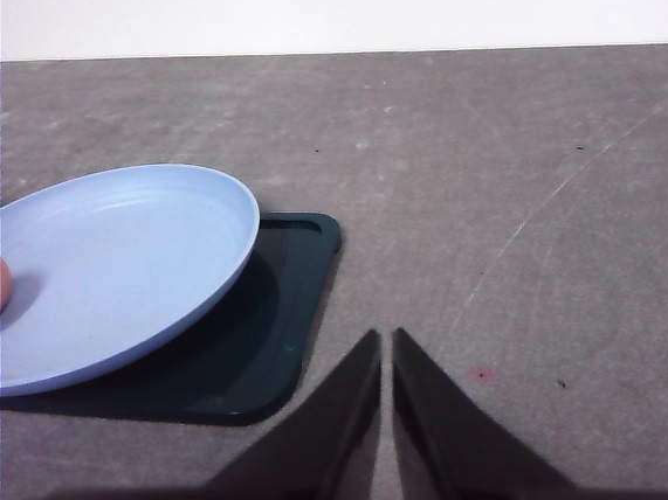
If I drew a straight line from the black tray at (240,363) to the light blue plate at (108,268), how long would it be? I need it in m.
0.12

